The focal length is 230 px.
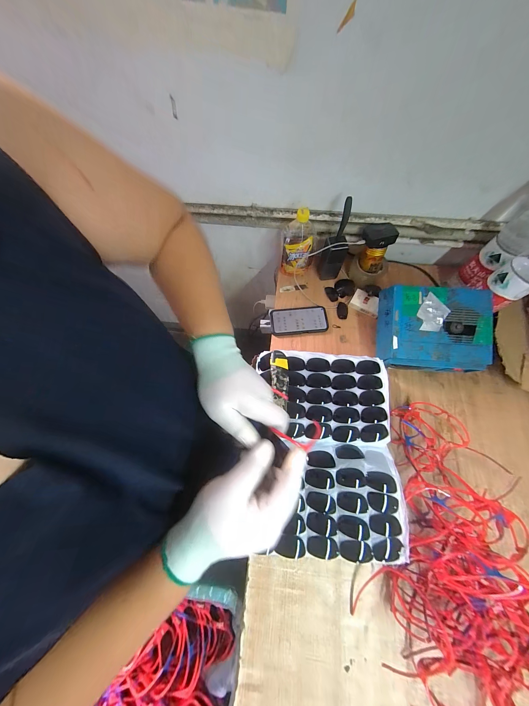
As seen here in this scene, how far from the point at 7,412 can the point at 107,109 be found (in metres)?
0.681

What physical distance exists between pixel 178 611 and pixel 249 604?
0.571 feet

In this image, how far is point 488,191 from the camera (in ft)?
1.911

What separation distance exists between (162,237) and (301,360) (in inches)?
14.27

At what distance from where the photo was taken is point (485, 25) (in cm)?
28.8

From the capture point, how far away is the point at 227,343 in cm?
28.9

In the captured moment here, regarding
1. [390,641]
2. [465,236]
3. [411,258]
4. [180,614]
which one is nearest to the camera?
[390,641]

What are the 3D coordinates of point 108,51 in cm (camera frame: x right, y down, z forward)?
(-27.3, -52.7, 40.3)

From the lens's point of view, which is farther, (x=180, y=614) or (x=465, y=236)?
(x=465, y=236)

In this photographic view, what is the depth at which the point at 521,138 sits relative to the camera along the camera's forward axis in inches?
18.47

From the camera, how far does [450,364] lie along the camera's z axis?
1.782 ft

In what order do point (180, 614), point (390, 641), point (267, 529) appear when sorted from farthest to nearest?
point (180, 614)
point (390, 641)
point (267, 529)

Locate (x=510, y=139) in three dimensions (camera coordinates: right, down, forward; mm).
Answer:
(505, -438, 473)

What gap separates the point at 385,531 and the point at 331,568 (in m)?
0.161

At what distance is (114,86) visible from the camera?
44.9 centimetres

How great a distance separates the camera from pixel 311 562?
495mm

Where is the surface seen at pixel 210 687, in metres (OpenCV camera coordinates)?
(-0.121, 0.745, 0.512)

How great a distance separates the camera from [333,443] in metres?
0.486

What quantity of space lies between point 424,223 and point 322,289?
1.015 feet

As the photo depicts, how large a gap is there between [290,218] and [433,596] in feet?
3.010

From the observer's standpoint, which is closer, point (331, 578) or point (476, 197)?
point (331, 578)

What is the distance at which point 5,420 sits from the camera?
0.138 meters
